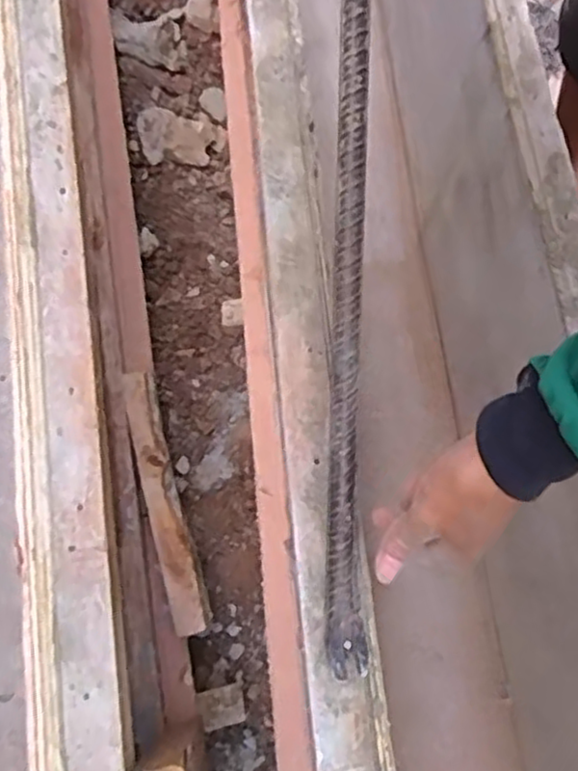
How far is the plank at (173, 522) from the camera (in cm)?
77.9
